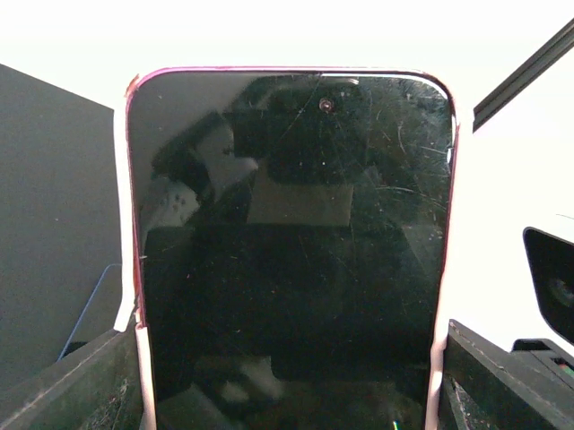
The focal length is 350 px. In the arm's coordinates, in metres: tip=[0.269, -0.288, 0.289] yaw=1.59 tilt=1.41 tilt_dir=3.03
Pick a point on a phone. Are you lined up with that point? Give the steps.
Phone: pixel (285, 192)
Going straight down, the gripper lands at: (290, 339)
Gap right in the picture ~ -0.026 m
Gap up in the picture ~ 0.012 m
Picture right, in the arm's axes = (cos(yaw), sin(yaw)) = (cos(1.59), sin(1.59)) = (-0.019, 1.000)
Picture up, in the arm's axes = (-sin(yaw), cos(yaw)) = (-1.000, -0.019)
Move = gap right * picture right + gap up * picture up = -0.026 * (-0.019, 1.000) + 0.012 * (-1.000, -0.019) = (-0.012, -0.026) m
Goal = tip + move = (0.269, -0.288) + (-0.012, -0.026) = (0.257, -0.314) m
Distance to move = sqrt((-0.012)**2 + (-0.026)**2) = 0.029 m
Lined up (within 0.02 m)? 0.029 >= 0.02, so no
